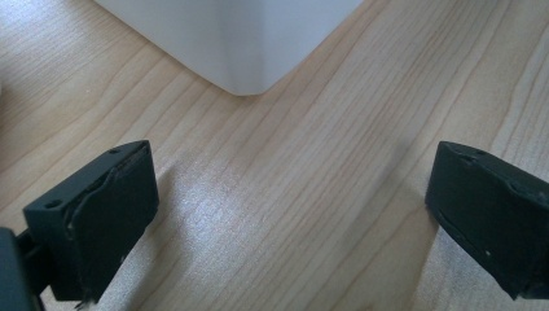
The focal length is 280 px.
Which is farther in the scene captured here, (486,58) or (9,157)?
(486,58)

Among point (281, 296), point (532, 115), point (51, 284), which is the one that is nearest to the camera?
point (51, 284)

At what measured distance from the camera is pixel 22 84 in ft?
0.376

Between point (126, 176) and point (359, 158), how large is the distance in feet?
0.252

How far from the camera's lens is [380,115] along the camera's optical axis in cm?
11.2

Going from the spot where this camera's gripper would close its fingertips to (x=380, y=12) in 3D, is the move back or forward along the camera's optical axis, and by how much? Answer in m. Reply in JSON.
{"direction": "forward", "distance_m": 0.020}

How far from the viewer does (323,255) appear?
0.091m

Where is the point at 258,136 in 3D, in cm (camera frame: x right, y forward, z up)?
(-0.6, 10.7, 0.7)

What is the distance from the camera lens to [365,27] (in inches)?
5.10

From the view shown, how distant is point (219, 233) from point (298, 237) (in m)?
0.026

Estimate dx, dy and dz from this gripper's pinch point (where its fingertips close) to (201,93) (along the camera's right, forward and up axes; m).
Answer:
(-0.039, 0.001, 0.033)

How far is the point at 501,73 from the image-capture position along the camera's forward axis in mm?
120

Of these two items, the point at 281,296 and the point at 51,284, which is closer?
the point at 51,284

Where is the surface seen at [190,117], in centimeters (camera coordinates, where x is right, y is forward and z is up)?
(-3.3, 11.0, 1.5)

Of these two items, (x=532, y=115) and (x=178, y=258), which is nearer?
(x=178, y=258)

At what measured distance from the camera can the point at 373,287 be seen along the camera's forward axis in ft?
0.288

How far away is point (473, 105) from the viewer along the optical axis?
11.4cm

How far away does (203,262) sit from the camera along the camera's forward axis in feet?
0.295

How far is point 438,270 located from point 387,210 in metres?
0.024

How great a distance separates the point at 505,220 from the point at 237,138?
0.269 feet

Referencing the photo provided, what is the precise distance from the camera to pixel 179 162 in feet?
0.337

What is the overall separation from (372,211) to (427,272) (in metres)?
0.025

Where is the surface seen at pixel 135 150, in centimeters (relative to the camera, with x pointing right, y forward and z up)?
(-3.9, 7.8, 0.1)

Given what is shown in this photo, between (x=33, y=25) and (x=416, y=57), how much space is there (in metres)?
0.173

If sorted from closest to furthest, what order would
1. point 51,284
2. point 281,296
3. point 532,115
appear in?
point 51,284 → point 281,296 → point 532,115

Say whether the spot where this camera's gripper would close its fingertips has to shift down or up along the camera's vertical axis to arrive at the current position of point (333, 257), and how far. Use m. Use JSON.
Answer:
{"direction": "down", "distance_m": 0.025}

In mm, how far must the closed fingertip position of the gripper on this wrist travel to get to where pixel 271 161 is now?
16
